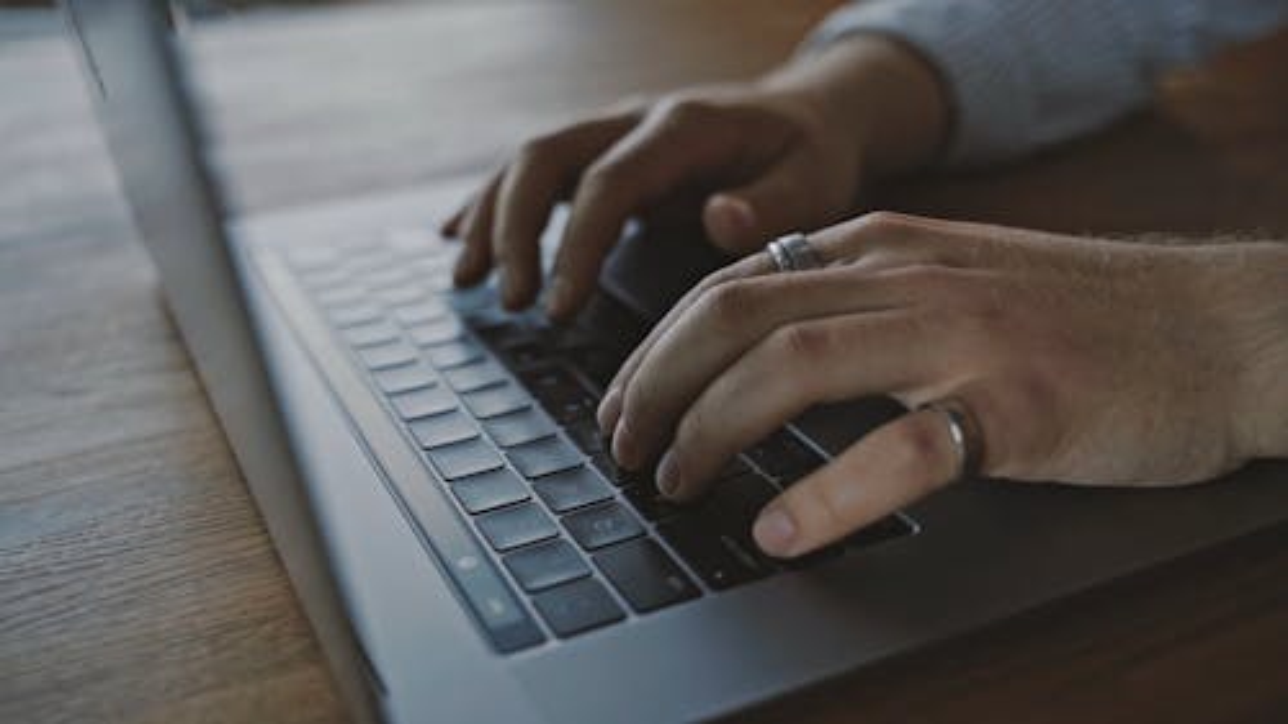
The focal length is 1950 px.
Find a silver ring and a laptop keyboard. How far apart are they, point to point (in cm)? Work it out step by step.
Silver ring: pixel (962, 436), depth ≈ 57.4 cm
Laptop keyboard: pixel (539, 452), depth ≈ 62.9 cm
Gap across the image ≈ 12.8 cm
Depth gap = 62.9 - 57.4 = 5.5 cm
Distance = √(gap across the image² + depth gap²) = √(12.8² + 5.5²) = 13.9 cm
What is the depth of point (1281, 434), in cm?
60.0
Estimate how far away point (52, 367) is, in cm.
73.5
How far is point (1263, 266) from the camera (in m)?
0.641
